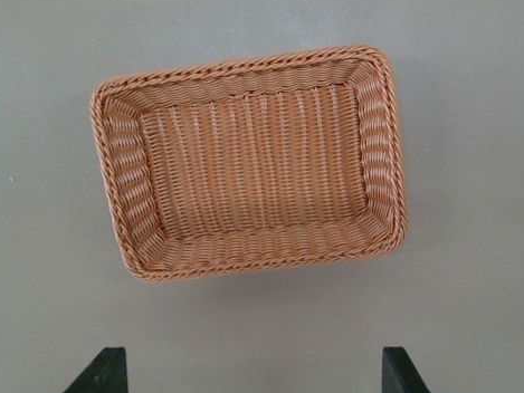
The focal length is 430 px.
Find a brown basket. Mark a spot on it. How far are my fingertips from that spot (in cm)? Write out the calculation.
Where the fingertips would meet: pixel (255, 357), depth ≈ 16.4 cm
Brown basket: pixel (255, 163), depth ≈ 55.3 cm
Forward = object depth - fingertip depth = 55.3 - 16.4 = 38.9 cm
Right of the fingertips ≈ -2.5 cm
Down from the fingertips ≈ -10.0 cm
Total distance = √(forward² + right² + down²) = √(38.9² + (-2.5)² + (-10.0)²) = 40.2 cm
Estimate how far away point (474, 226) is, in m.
0.573
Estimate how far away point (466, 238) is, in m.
0.576
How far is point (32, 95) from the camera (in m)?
0.543
